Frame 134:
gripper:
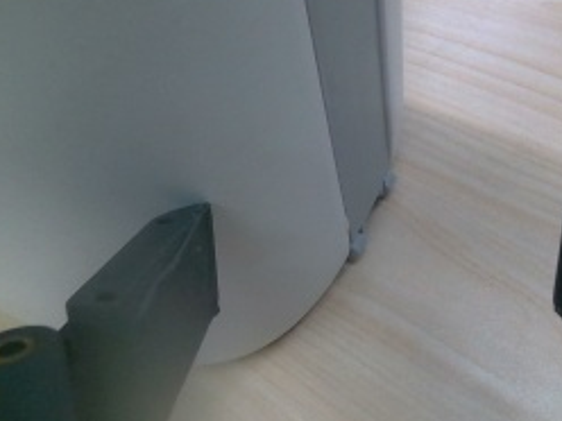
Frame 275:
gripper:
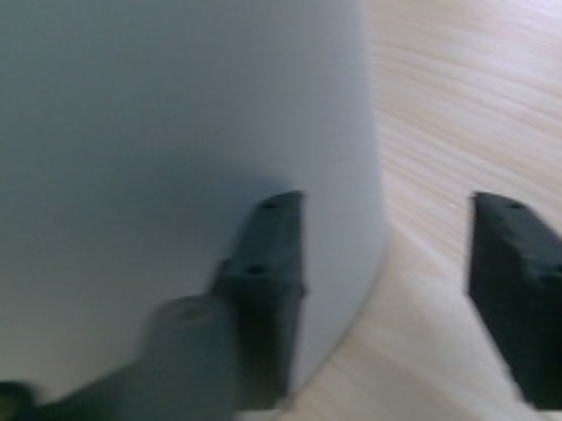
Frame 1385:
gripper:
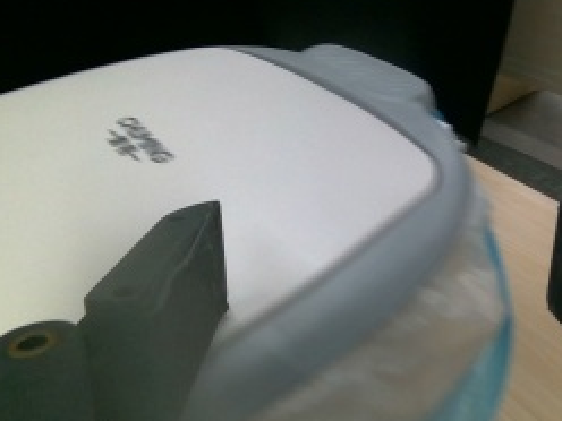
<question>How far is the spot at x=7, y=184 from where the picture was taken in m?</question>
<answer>roughly 0.16 m</answer>
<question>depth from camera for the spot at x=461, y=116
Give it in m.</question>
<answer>roughly 1.55 m</answer>
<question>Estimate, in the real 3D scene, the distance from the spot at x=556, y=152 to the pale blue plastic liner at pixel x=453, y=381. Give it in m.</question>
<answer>roughly 1.88 m</answer>
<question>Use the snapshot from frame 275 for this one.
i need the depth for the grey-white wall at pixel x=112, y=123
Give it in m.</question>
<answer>roughly 0.08 m</answer>
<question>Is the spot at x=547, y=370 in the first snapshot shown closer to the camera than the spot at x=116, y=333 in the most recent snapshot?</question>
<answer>no</answer>
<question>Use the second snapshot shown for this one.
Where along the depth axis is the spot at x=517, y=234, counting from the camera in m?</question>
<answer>roughly 0.08 m</answer>
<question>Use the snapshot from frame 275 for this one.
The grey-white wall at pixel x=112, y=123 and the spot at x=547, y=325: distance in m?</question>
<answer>roughly 0.07 m</answer>
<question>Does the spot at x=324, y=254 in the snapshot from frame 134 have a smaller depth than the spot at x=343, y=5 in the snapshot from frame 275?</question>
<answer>no</answer>
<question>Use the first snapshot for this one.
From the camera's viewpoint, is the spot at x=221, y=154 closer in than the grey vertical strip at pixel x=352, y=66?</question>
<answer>yes</answer>
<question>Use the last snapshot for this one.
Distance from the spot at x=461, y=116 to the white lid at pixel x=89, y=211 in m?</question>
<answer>roughly 1.58 m</answer>
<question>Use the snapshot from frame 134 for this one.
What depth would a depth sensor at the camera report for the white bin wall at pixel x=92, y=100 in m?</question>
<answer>roughly 0.10 m</answer>
